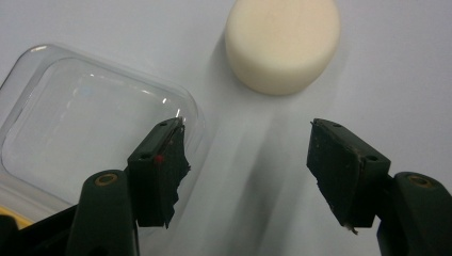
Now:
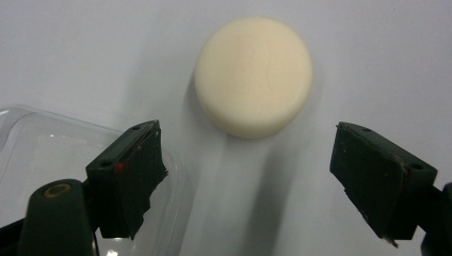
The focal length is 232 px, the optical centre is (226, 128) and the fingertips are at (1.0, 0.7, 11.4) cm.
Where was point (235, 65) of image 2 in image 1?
[267, 15]
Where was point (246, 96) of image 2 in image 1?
[274, 42]
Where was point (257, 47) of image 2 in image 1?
[290, 2]
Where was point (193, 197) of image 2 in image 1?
[208, 152]
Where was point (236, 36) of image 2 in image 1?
out of view
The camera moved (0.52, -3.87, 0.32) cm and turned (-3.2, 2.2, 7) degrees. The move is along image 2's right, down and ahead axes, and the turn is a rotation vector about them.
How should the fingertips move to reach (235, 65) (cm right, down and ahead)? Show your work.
Same point in image 1: (267, 15)
Lens distortion: small
Corrected for the turn = (267, 15) rotated by (3.2, -2.2, -7) degrees = (244, -5)
Parallax in y = -5 − 65 = -70 px
Pixels from centre = -5 − 128 = -133 px
Depth = (focal length × move down − pixels from centre × move ahead) ÷ parallax = (232 × (-3.87) − (-133) × 0.32) ÷ (-70) = (-897.84 − (-42.56)) ÷ (-70) = -855.28 ÷ (-70) = 12.2 cm
Right of the camera = (x − centre x) × depth ÷ focal length = (235 − 226) × 12.2 ÷ 232 = 0.5 cm
Down from the camera = (y − centre y) × depth ÷ focal length = (65 − 128) × 12.2 ÷ 232 = -3.3 cm
From the fingertips = (right, down, depth) − fingertips = (0.5, -3.3, 12.2) − (1.0, 0.7, 11.4) = (-0.5, -4.0, 0.8) cm
Between the fingers? no
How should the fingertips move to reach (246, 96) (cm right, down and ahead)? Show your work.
Same point in image 1: (274, 42)
Lens distortion: small
Corrected for the turn = (274, 42) rotated by (3.2, -2.2, -7) degrees = (254, 23)
Parallax in y = 23 − 96 = -73 px
Pixels from centre = 23 − 128 = -105 px
Depth = (focal length × move down − pixels from centre × move ahead) ÷ parallax = (232 × (-3.87) − (-105) × 0.32) ÷ (-73) = (-897.84 − (-33.6)) ÷ (-73) = -864.24 ÷ (-73) = 11.8 cm
Right of the camera = (x − centre x) × depth ÷ focal length = (246 − 226) × 11.8 ÷ 232 = 1.0 cm
Down from the camera = (y − centre y) × depth ÷ focal length = (96 − 128) × 11.8 ÷ 232 = -1.6 cm
From the fingertips = (right, down, depth) − fingertips = (1.0, -1.6, 11.8) − (1.0, 0.7, 11.4) = (0.0, -2.3, 0.4) cm
Between the fingers? no
